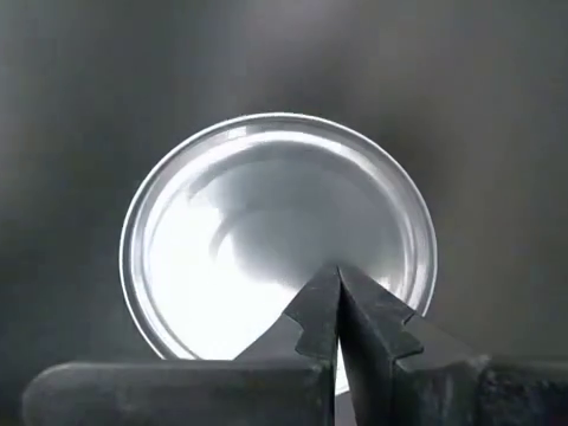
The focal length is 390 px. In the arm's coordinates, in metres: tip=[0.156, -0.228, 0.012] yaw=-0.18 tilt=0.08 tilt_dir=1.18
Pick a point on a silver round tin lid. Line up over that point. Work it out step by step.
Silver round tin lid: pixel (277, 232)
Spot straight below the gripper: (332, 248)
Error right in the picture ≈ -0.019 m
Error up in the picture ≈ 0.006 m
Picture right, in the arm's axes = (cos(yaw), sin(yaw)) = (cos(-0.18), sin(-0.18)) = (0.984, -0.179)
Picture up, in the arm's axes = (-sin(yaw), cos(yaw)) = (0.179, 0.984)
Move = error right × picture right + error up × picture up = -0.019 × (0.984, -0.179) + 0.006 × (0.179, 0.984) = (-0.018, 0.009) m
Target = tip + move = (0.156, -0.228) + (-0.018, 0.009) = (0.138, -0.219) m
Distance to move = √((-0.018)² + 0.009²) = 0.02012 m
Lined up before the move (within 0.02 m)? 0.02012 ≥ 0.02, so no
